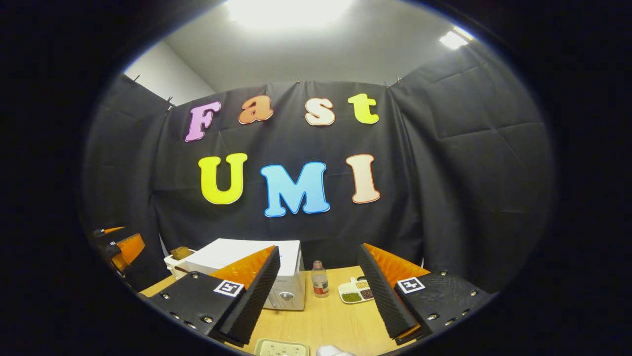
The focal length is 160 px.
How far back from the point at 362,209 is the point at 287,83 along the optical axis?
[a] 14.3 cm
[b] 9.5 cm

[a]

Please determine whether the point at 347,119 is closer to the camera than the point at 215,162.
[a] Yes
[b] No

[b]

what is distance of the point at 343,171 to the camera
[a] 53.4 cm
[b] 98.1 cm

[b]

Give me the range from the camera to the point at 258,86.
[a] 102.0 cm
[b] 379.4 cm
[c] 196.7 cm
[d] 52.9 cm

[a]

